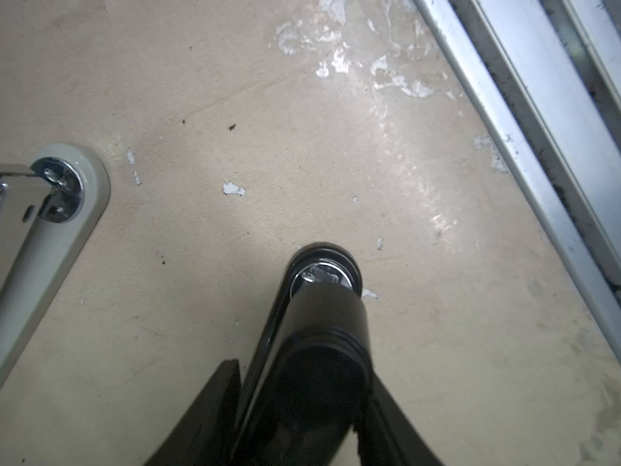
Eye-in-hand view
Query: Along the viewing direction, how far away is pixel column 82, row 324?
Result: The distance between the lens and pixel column 82, row 324 is 133 mm.
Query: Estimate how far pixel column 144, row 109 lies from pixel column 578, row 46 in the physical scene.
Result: The actual distance between pixel column 578, row 46 and pixel column 144, row 109 is close to 196 mm.
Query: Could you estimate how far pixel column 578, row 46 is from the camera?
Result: The z-distance from the camera to pixel column 578, row 46 is 119 mm.
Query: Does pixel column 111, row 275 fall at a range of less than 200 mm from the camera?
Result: yes
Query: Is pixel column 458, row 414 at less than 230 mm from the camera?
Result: yes
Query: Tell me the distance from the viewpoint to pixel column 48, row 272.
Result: The range from the camera to pixel column 48, row 272 is 123 mm.
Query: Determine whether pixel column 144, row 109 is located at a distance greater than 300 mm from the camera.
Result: no
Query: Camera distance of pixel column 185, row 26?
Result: Seen from the camera, pixel column 185, row 26 lies at a depth of 112 mm.
